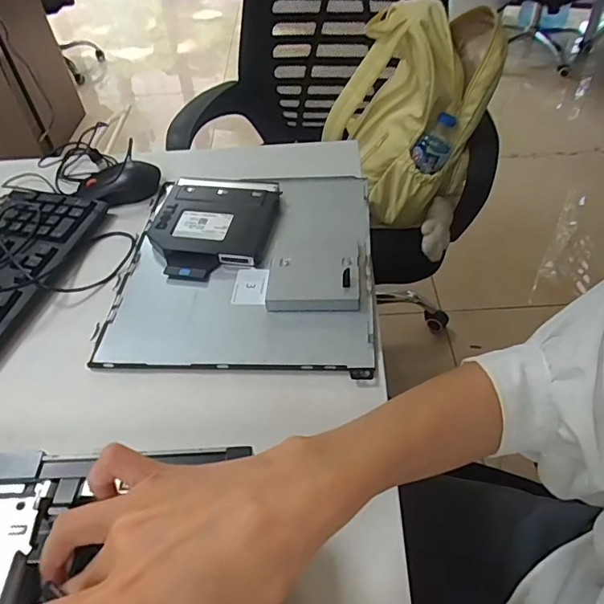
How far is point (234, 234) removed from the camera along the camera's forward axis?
0.564 metres

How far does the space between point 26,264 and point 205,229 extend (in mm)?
194

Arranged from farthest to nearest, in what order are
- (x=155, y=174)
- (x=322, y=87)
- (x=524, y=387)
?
(x=322, y=87)
(x=155, y=174)
(x=524, y=387)

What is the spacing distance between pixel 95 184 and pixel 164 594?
21.69 inches

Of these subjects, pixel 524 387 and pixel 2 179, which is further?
pixel 2 179

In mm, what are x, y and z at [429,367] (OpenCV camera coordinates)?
(337, 173, 1322)

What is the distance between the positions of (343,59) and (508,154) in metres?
1.107

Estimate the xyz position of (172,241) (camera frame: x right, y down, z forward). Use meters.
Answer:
(-0.146, -0.068, 0.562)

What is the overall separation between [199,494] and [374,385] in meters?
0.227

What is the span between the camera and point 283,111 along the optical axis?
1.200 meters

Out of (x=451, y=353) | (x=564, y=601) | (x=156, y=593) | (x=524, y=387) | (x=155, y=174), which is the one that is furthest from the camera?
(x=451, y=353)

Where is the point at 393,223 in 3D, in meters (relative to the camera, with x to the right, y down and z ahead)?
(0.174, -0.150, 0.955)

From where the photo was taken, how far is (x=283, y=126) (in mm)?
1237

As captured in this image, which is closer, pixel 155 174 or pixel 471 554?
pixel 471 554

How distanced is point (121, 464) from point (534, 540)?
51.1 cm

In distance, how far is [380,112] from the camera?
951 mm

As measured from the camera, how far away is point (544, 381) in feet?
1.098

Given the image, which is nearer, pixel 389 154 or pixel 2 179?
pixel 2 179

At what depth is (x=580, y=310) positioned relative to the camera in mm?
343

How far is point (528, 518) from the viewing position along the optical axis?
1.903 feet

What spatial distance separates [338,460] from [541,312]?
142.5cm

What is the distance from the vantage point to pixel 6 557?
0.950 ft

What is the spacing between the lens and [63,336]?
1.635 feet
